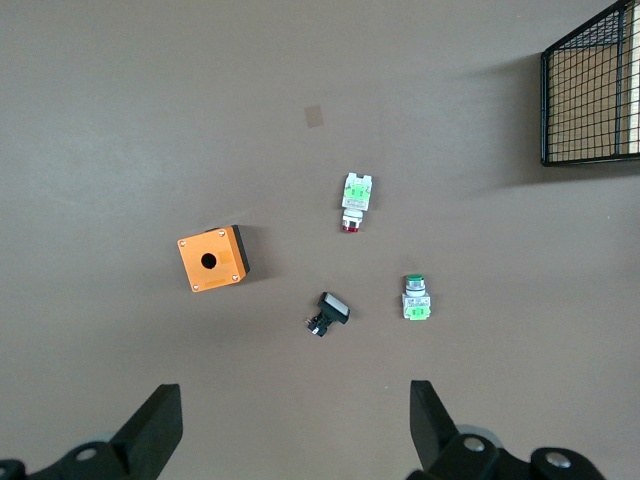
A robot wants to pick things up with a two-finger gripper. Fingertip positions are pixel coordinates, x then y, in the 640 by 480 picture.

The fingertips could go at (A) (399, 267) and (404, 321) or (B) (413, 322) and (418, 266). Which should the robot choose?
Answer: B

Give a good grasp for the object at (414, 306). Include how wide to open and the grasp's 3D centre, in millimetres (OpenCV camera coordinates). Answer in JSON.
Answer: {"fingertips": [[396, 294], [433, 294]], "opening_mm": 57, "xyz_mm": [139, 77, 588]}

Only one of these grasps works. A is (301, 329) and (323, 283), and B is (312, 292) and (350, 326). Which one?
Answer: B

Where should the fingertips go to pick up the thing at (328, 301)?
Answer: [[313, 295], [347, 326]]

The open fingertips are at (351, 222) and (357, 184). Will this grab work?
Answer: No

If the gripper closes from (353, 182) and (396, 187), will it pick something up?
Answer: No

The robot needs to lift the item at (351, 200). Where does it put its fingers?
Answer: [[336, 200], [373, 207]]

